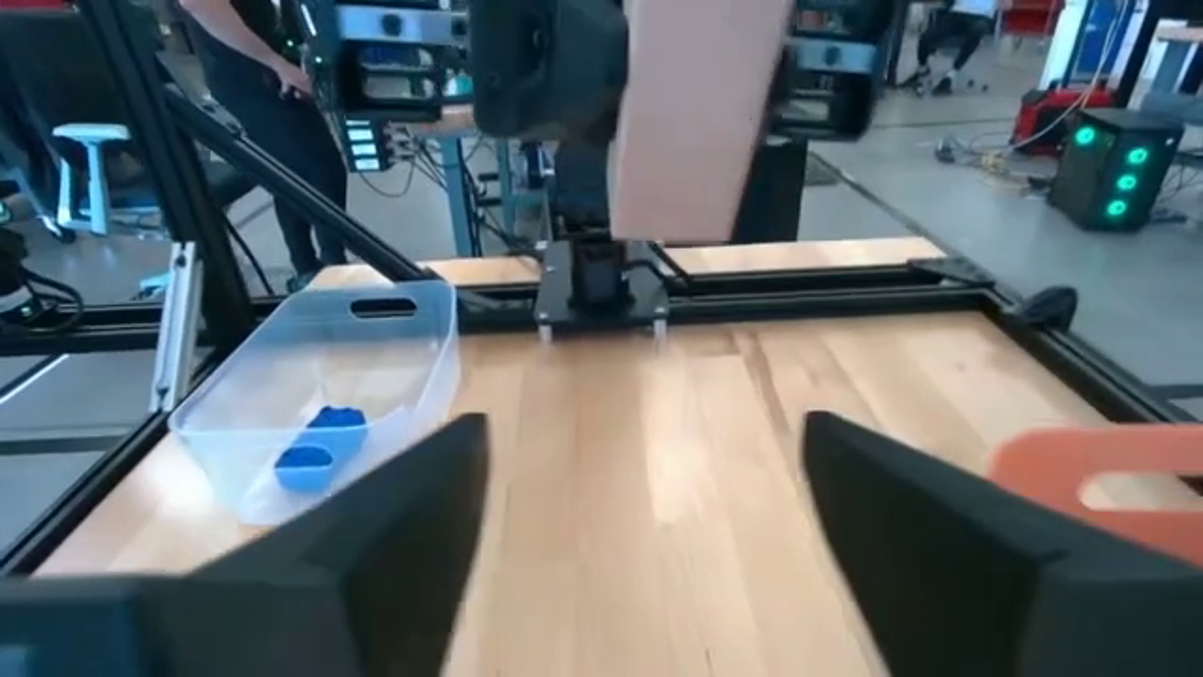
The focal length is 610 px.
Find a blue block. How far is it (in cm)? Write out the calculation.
Pixel: (328, 444)
Edges: (303, 432), (343, 467)
Apparent size = √((343 - 303)² + (467 - 432)²) = 53 px
Physical size ≈ 3.1 cm
Depth = focal length · physical size / apparent size = 610 · 3.1 / 53 = 35.7 cm
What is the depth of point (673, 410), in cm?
46.4
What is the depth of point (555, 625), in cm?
31.2
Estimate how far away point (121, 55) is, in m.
0.465
